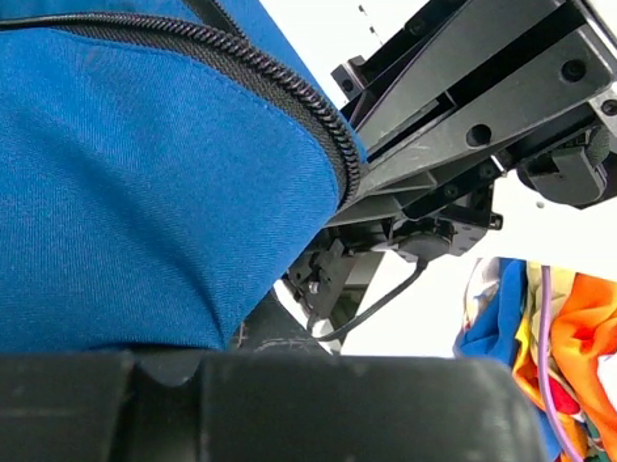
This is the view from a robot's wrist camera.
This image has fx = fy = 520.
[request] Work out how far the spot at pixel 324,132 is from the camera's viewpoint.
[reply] 11.5cm.
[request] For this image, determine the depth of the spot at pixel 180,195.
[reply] 10.2cm.
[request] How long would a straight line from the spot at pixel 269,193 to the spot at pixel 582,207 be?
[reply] 27.4cm.
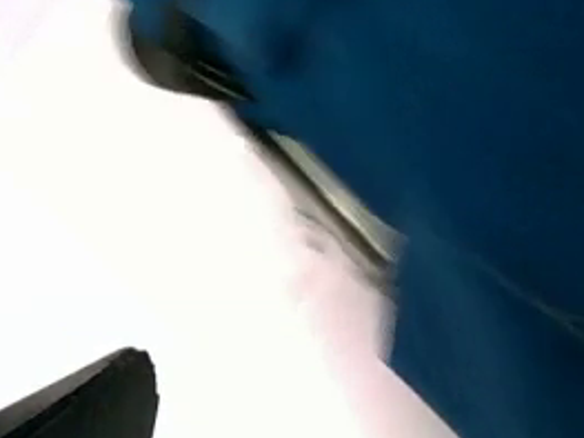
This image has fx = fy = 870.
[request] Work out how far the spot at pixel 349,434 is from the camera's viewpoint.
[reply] 31.2cm.
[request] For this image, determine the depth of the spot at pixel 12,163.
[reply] 36.2cm.
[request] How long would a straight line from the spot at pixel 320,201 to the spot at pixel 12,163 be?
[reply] 14.2cm.
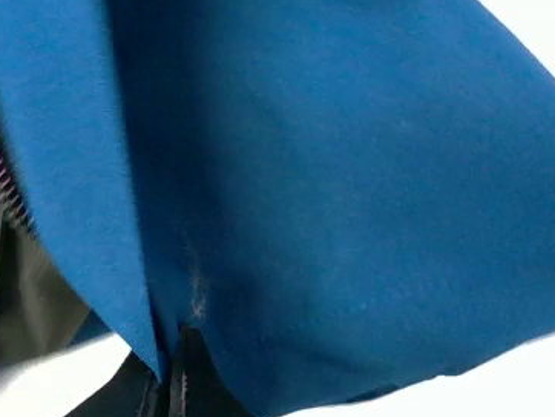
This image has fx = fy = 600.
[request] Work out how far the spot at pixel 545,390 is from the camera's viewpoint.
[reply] 17.3cm.
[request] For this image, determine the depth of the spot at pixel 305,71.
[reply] 17.0cm.
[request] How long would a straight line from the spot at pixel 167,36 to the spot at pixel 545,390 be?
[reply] 14.5cm.
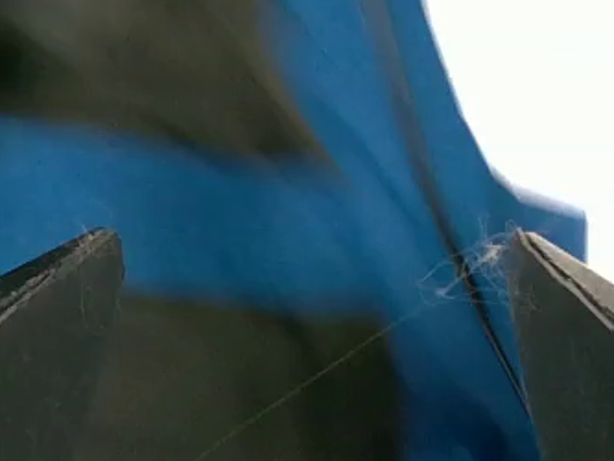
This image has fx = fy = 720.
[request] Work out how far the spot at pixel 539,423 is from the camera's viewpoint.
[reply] 12.9cm.
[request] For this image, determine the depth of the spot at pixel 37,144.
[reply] 23.2cm.
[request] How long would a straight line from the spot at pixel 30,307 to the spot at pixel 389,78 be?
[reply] 15.7cm.
